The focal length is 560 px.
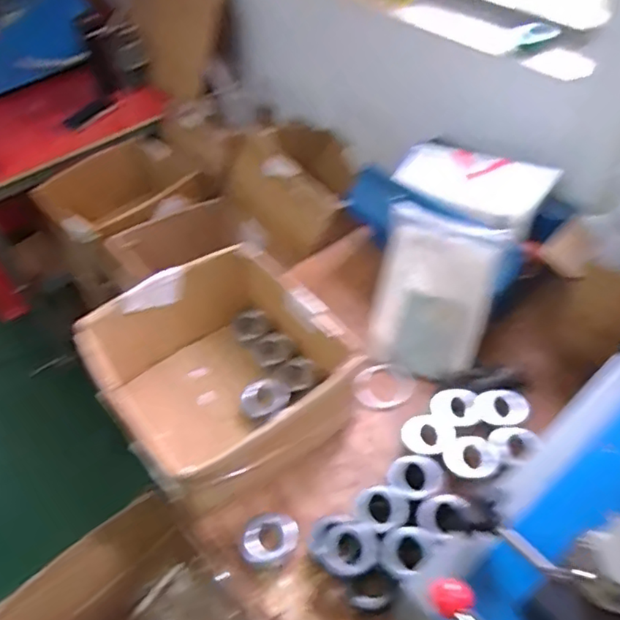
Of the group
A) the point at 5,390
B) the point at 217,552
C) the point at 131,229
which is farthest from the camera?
the point at 5,390

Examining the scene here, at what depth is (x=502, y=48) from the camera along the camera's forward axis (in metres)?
1.027

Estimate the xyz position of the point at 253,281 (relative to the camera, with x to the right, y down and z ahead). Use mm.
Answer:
(-100, -50, 994)

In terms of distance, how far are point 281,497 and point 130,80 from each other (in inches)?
53.87

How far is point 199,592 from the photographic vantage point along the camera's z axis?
1.058 meters

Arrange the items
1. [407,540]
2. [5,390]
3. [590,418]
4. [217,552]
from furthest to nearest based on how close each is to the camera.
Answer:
[5,390]
[217,552]
[407,540]
[590,418]

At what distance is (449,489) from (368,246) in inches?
21.74

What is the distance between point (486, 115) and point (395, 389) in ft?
3.343

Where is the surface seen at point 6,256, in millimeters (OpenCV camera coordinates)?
(-1055, -185, 1967)

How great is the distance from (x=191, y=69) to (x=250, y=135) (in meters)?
0.478

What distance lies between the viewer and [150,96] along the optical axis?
1.590m

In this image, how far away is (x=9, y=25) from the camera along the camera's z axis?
5.409 feet

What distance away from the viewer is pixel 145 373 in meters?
1.021

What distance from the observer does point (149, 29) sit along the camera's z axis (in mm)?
1617

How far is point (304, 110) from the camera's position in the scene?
1.760m

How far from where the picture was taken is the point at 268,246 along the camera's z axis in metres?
1.291

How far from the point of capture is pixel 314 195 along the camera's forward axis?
1.232m

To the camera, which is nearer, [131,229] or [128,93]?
[131,229]

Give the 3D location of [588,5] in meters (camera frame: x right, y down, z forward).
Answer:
(0.703, -0.770, 1.428)

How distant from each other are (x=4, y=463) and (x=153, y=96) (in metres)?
1.293

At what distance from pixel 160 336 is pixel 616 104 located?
2.757 ft

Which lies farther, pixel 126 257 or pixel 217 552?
pixel 126 257
